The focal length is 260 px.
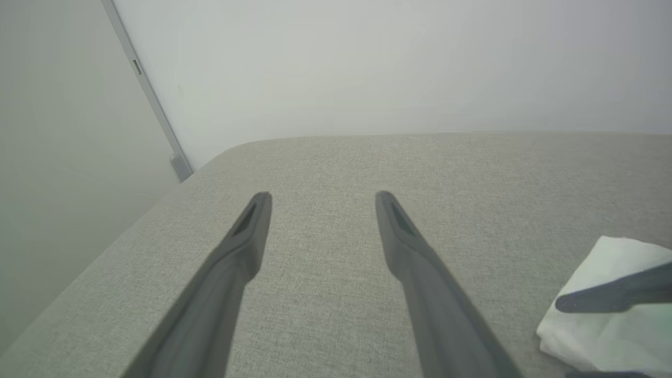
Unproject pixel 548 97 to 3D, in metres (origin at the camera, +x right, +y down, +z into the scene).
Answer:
(0.434, -0.187, 0.520)

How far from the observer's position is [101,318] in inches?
8.89

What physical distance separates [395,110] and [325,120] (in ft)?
0.573

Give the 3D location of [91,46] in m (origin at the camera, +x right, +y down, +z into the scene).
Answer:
(-0.566, -0.330, 0.557)

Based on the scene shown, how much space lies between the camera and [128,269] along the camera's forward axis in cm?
27.1

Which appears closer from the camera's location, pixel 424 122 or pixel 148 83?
pixel 424 122

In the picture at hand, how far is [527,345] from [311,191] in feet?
0.785

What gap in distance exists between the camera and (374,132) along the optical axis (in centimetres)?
65.4

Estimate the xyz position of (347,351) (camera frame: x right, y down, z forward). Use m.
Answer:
(0.007, 0.108, 0.175)

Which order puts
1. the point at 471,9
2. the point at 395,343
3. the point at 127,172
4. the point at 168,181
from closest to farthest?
the point at 395,343 → the point at 471,9 → the point at 127,172 → the point at 168,181

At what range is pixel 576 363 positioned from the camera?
0.479 ft

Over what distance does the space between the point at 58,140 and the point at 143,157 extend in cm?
20.6

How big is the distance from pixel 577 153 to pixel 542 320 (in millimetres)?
256

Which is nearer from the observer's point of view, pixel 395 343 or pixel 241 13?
pixel 395 343

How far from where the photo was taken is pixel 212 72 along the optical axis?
659 mm

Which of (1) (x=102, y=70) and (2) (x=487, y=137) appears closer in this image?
(2) (x=487, y=137)

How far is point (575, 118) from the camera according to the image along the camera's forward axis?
0.530 m

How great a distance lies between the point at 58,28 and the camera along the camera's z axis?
49.0cm

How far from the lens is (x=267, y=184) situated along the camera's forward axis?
1.165 ft

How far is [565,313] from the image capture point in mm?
164

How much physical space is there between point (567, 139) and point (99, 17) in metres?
0.961

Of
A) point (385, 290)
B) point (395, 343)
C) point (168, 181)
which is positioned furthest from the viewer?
point (168, 181)

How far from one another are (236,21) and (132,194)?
1.764 feet
